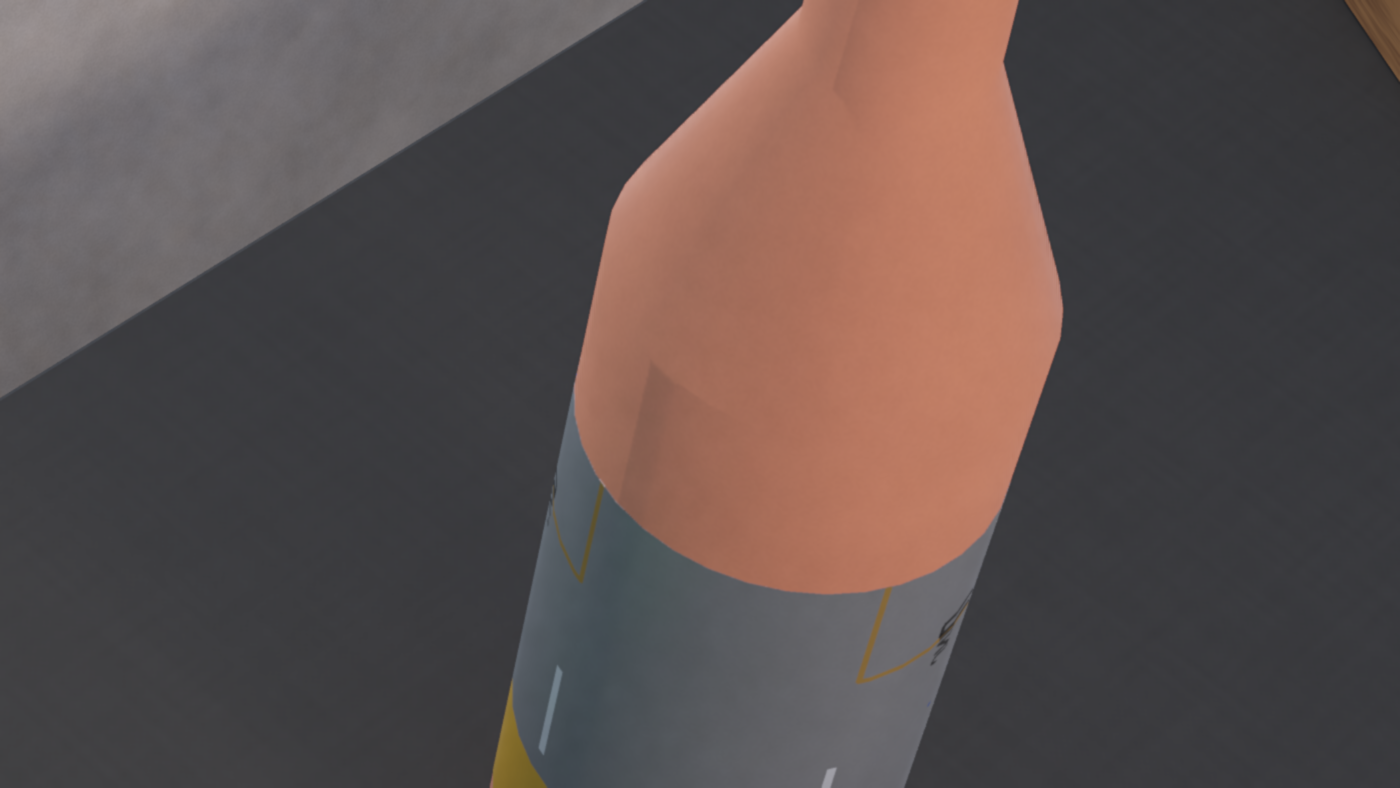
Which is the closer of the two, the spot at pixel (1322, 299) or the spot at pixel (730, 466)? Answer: spot at pixel (730, 466)
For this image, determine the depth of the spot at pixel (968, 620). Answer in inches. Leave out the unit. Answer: 31.9
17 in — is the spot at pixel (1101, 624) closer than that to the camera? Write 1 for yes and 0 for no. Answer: 0
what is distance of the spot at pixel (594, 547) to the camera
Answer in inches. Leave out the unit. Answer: 24.8
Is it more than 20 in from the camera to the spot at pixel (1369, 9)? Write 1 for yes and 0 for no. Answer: 1
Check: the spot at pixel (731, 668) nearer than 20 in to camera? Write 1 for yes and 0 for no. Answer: 0
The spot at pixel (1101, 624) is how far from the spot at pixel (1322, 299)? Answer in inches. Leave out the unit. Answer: 4.9
